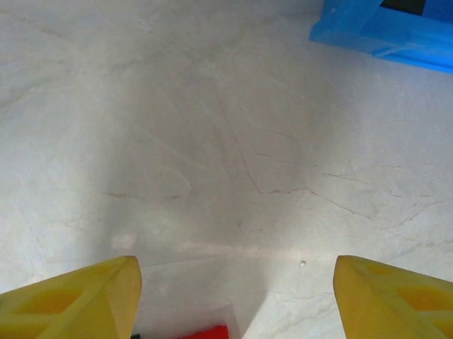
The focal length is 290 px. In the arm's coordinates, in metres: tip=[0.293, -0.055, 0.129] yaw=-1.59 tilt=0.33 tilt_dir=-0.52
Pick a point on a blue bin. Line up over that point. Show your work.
Blue bin: pixel (431, 35)
Where the gripper would land: (209, 185)
Error right in the image ~ 0.109 m
Error up in the image ~ 0.087 m
Image right, in the arm's axes = (cos(yaw), sin(yaw)) = (cos(-1.59), sin(-1.59)) = (-0.019, -1.000)
Image up, in the arm's axes = (-sin(yaw), cos(yaw)) = (1.000, -0.019)
Move = error right * image right + error up * image up = 0.109 * (-0.019, -1.000) + 0.087 * (1.000, -0.019) = (0.085, -0.111) m
New position = tip + move = (0.293, -0.055) + (0.085, -0.111) = (0.378, -0.166) m
Length of the move = sqrt(0.085**2 + (-0.111)**2) = 0.140 m
Lined up before moving (within 0.02 m)? 0.140 >= 0.02, so no
